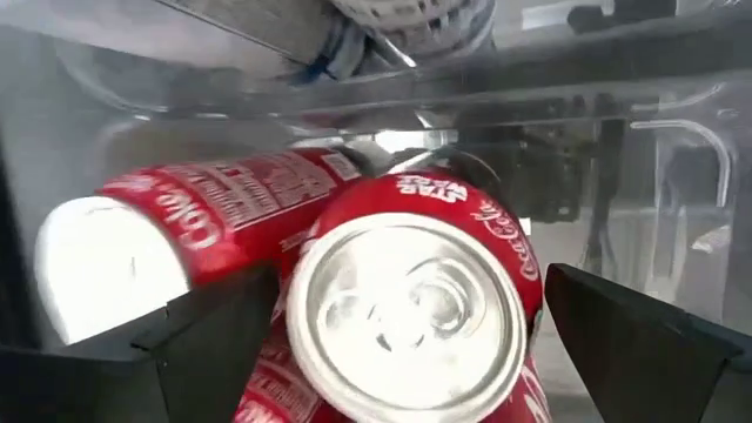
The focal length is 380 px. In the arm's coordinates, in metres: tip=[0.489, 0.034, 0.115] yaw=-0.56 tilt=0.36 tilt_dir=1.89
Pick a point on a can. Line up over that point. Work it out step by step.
Can: pixel (416, 295)
Where the gripper would land: (414, 281)
Offset right in the picture ≈ 0.004 m
Offset up in the picture ≈ 0.003 m
Picture right, in the arm's axes = (cos(yaw), sin(yaw)) = (cos(-0.56), sin(-0.56)) = (0.847, -0.531)
Picture up, in the arm's axes = (-sin(yaw), cos(yaw)) = (0.531, 0.847)
Move = offset right × picture right + offset up × picture up = 0.004 × (0.847, -0.531) + 0.003 × (0.531, 0.847) = (0.005, 0.000) m
Goal = tip + move = (0.489, 0.034) + (0.005, 0.000) = (0.494, 0.034) m
Length of the move = √(0.005² + 0.000²) = 0.005 m
Lined up before moving (within 0.02 m)? 0.005 < 0.02, so yes
